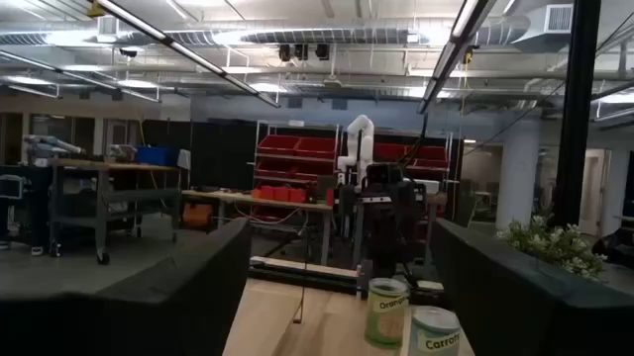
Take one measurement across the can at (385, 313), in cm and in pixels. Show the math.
Physical size ≈ 6.1 cm
Opposite edges: (366, 311), (404, 315)
Size in pixels = √((404 - 366)² + (315 - 311)²) = 38 px
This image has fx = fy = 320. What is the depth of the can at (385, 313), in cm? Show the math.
Distance = focal length × physical size / size in pixels = 320 × 6.1 / 38 = 51.4 cm
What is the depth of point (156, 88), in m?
4.711
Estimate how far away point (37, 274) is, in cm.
255.9
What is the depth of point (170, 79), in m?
4.728
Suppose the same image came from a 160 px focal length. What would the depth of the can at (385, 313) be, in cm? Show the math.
Distance = focal length × physical size / size in pixels = 160 × 6.1 / 38 = 25.7 cm
